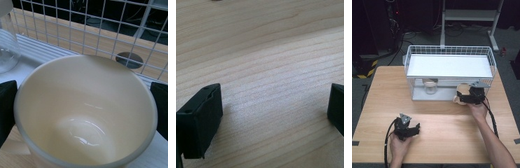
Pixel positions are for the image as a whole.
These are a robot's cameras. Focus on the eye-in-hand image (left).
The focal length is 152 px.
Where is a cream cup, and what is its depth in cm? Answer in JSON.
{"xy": [86, 112], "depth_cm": 14.5}
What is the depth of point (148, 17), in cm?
158.5
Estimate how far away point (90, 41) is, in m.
0.317
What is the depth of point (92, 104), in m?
0.138
